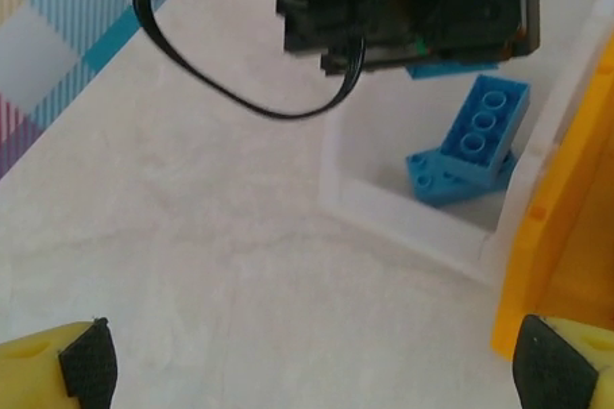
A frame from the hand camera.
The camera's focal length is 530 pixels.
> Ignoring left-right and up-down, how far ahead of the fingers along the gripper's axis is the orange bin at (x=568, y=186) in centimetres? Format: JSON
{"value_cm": 14.9}
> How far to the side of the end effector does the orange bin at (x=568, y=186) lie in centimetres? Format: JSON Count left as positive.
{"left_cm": -12.3}
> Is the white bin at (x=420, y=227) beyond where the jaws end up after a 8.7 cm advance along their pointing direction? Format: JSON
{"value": true}
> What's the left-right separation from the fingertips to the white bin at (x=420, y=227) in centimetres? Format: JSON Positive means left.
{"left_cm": -6.2}
